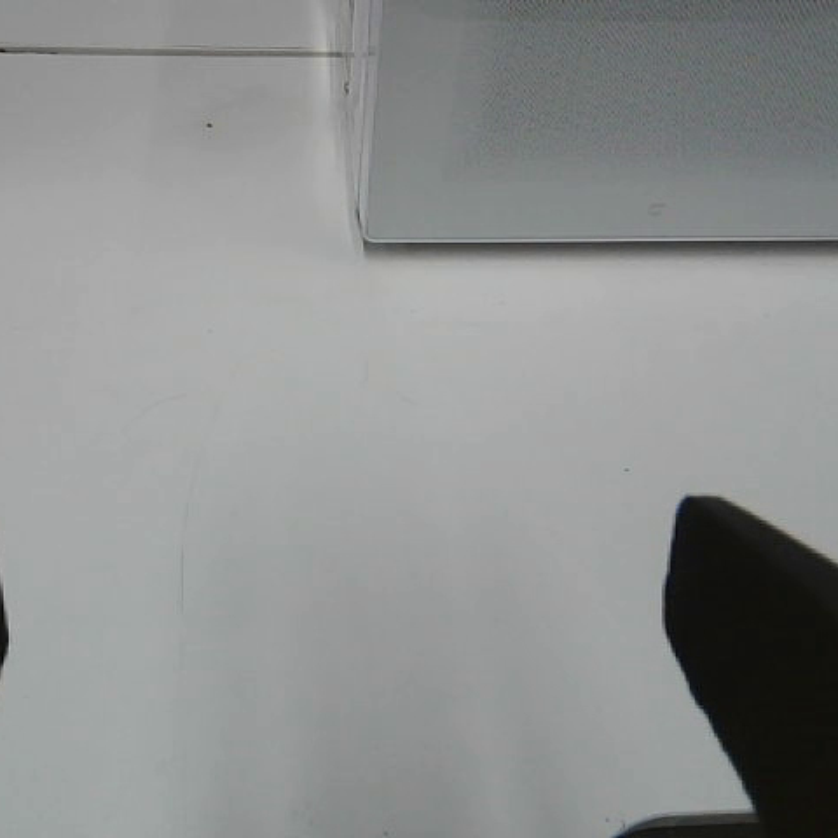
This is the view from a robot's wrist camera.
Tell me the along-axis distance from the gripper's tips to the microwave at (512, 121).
around 38.5 cm
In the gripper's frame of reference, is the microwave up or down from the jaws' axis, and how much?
3.8 cm up
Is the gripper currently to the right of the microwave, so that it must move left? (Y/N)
N
